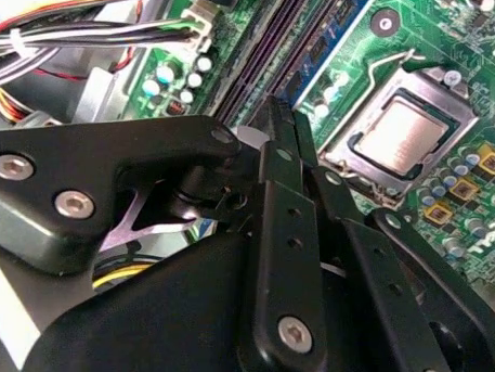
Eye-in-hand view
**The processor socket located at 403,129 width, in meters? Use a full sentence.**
From the image, the width of the processor socket located at 403,129 is estimated at 0.057 m.

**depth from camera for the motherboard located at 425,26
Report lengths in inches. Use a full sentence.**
The motherboard located at 425,26 is at a depth of 6.9 in.

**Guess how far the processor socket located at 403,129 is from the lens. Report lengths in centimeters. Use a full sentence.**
Relative to the camera, the processor socket located at 403,129 sits at a depth of 19.5 cm.

